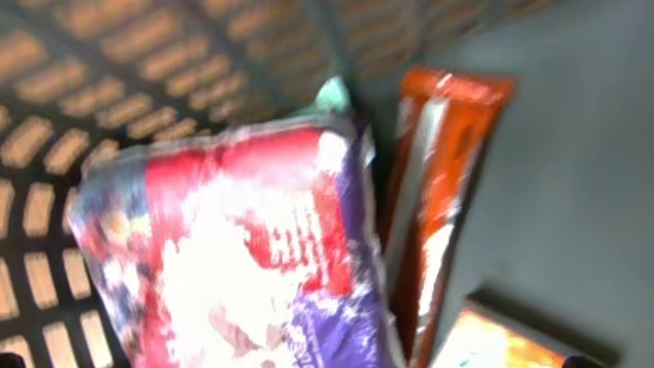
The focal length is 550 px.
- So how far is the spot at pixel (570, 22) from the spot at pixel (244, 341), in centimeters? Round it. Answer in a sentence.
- A straight line from the spot at pixel (570, 22) to the spot at pixel (244, 341) would be 22 centimeters long.
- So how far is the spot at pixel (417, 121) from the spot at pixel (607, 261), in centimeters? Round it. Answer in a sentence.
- A straight line from the spot at pixel (417, 121) to the spot at pixel (607, 261) would be 11 centimeters long.
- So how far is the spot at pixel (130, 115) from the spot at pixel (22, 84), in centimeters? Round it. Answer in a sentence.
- A straight line from the spot at pixel (130, 115) to the spot at pixel (22, 84) would be 6 centimeters long.
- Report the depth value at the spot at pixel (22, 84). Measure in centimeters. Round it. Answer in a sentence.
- The estimated depth of the spot at pixel (22, 84) from the camera is 17 centimeters.
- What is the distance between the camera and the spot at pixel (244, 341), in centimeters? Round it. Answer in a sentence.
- From the viewpoint of this photo, the spot at pixel (244, 341) is 22 centimeters away.
